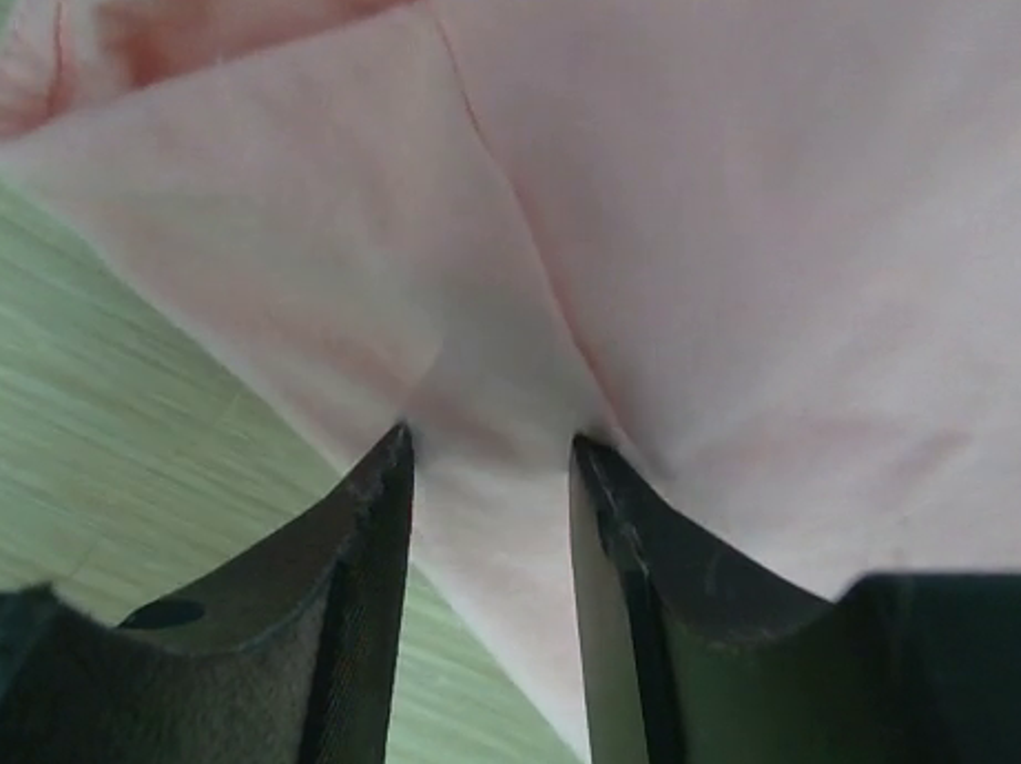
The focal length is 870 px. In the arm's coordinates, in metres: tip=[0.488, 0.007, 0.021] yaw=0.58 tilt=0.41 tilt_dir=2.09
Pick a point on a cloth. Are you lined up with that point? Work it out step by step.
Cloth: at (796, 178)
Spot straight below the gripper: (496, 440)
Error right in the picture ≈ 0.046 m
Error up in the picture ≈ 0.046 m
Picture right, in the arm's axes = (cos(yaw), sin(yaw)) = (cos(0.58), sin(0.58)) = (0.836, 0.548)
Picture up, in the arm's axes = (-sin(yaw), cos(yaw)) = (-0.548, 0.836)
Move = error right × picture right + error up × picture up = 0.046 × (0.836, 0.548) + 0.046 × (-0.548, 0.836) = (0.013, 0.064) m
New position = tip + move = (0.488, 0.007) + (0.013, 0.064) = (0.501, 0.071) m
Length of the move = √(0.013² + 0.064²) = 0.065 m
Lined up (within 0.02 m)? 0.065 ≥ 0.02, so no
